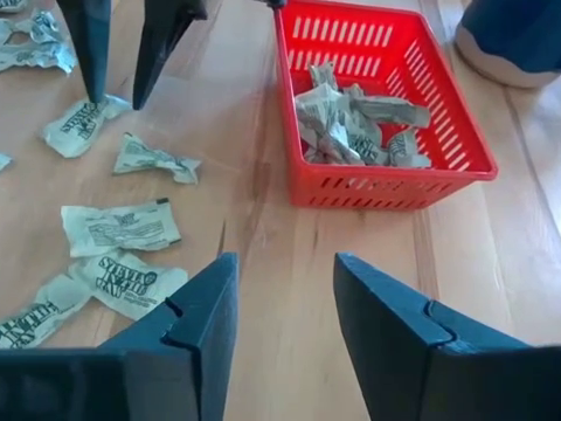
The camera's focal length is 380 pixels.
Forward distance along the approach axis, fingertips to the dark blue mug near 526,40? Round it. Around 0.24 metres to go.
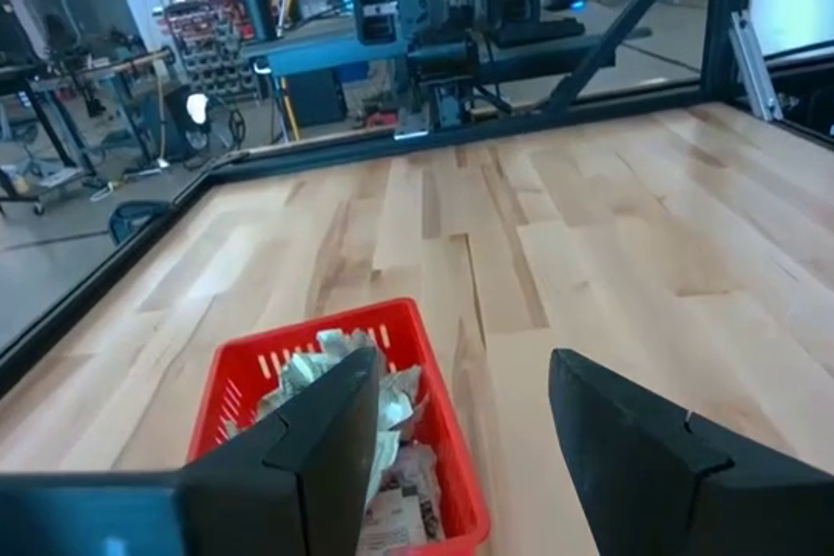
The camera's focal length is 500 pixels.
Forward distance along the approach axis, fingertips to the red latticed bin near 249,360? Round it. Around 0.13 metres to go.
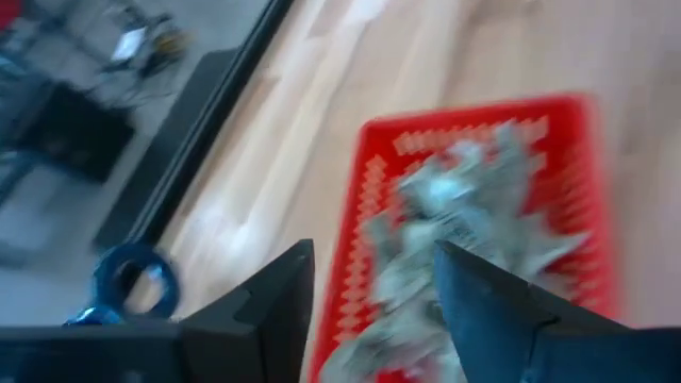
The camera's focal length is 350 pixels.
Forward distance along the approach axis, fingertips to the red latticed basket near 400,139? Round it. Around 0.10 metres to go.
